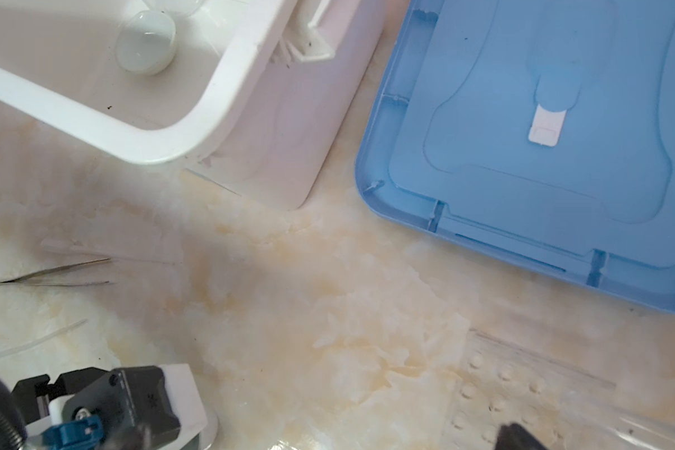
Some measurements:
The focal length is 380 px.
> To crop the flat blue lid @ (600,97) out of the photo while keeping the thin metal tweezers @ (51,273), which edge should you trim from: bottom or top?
Top
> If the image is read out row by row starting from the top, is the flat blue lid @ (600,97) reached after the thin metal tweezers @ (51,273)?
No
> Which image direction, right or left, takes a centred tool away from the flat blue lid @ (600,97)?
Left
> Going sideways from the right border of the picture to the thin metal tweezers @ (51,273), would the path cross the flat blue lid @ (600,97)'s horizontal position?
Yes
